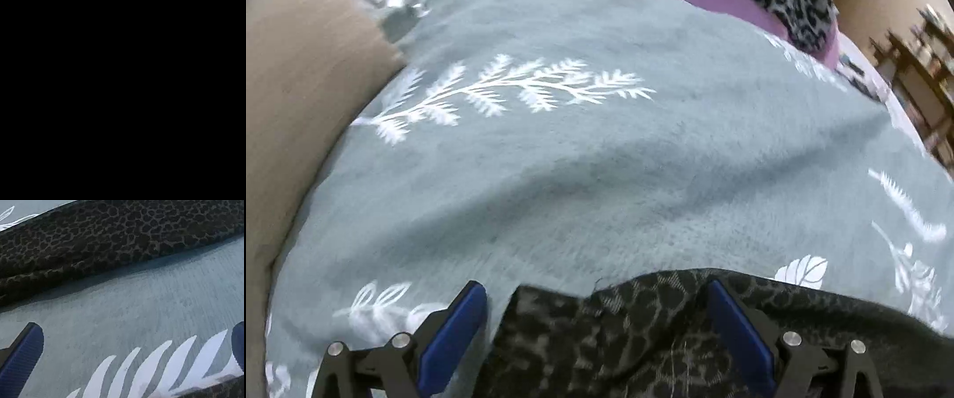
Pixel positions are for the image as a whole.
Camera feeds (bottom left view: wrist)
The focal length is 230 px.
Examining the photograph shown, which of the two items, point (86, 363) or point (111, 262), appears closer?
point (86, 363)

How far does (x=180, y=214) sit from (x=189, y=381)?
174 mm

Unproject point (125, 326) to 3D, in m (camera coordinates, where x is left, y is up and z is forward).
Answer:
(-0.003, -0.023, 0.200)

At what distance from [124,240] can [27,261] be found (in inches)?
4.19

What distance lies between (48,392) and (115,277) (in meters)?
0.12

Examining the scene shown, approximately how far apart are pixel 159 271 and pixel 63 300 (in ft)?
0.32

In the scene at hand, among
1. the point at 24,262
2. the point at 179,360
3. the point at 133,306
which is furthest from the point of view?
the point at 24,262

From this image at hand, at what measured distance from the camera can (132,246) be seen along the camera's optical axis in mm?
227

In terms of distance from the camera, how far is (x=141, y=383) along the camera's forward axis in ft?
0.57

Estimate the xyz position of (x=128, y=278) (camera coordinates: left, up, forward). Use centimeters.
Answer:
(-0.6, 1.9, 22.2)

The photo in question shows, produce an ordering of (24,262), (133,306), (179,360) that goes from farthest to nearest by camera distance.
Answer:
1. (24,262)
2. (133,306)
3. (179,360)

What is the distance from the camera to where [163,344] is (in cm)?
18.5

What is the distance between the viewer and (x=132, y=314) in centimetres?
20.4

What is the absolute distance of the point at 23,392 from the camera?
0.18 meters

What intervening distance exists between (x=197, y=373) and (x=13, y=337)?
0.561ft

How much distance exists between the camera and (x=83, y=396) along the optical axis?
17.6cm

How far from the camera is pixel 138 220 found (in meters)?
0.24

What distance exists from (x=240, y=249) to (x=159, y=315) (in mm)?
109

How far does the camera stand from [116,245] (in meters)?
0.23

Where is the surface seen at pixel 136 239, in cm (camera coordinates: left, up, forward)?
(-1.5, 6.0, 23.1)

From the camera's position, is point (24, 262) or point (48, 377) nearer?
point (48, 377)

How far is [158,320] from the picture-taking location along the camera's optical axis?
19.6 centimetres
